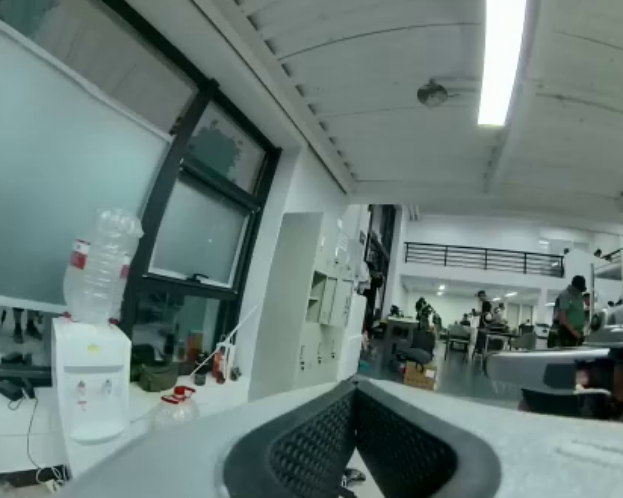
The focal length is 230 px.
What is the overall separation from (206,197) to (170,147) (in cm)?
46.9

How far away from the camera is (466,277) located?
11.802ft

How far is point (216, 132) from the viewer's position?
6.018 feet

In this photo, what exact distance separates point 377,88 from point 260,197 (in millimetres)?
1457

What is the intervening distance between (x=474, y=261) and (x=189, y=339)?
454.3 centimetres

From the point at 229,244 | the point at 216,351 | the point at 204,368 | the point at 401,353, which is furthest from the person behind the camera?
the point at 401,353

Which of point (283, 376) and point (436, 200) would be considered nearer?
point (283, 376)

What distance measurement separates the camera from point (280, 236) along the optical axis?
2048 mm

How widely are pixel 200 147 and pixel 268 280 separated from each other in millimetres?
1215

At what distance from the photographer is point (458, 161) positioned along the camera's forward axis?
222.7 centimetres

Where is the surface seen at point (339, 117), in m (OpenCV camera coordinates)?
(0.247, -1.355, 2.192)

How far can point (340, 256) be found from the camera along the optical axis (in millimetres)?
2207

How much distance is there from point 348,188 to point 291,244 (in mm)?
1683

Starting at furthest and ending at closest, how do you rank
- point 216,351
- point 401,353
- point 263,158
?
point 401,353 → point 263,158 → point 216,351

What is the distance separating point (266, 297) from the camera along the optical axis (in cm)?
192.9

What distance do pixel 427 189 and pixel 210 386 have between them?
3.221 meters

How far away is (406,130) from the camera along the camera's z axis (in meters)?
2.094

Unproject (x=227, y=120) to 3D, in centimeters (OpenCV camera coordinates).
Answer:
(-76.5, -113.2, 190.8)

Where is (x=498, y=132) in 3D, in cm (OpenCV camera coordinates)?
(171.2, -117.5, 162.6)

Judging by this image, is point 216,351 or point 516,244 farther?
point 516,244

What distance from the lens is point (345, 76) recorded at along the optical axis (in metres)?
1.690

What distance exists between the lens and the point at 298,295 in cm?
178.4

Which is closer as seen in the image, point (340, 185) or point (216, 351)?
point (216, 351)
